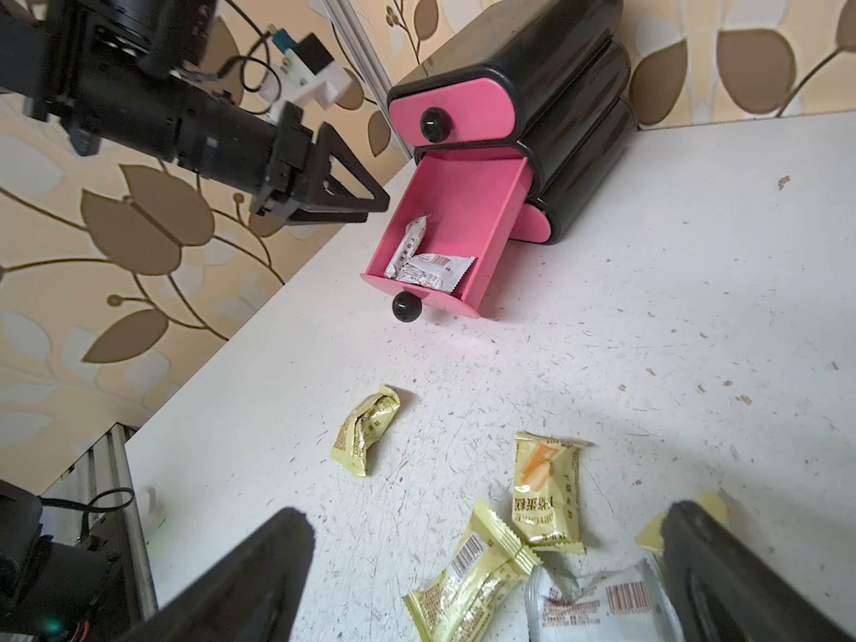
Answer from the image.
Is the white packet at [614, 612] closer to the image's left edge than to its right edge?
No
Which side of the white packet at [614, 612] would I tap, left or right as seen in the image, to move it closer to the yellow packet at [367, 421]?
Right
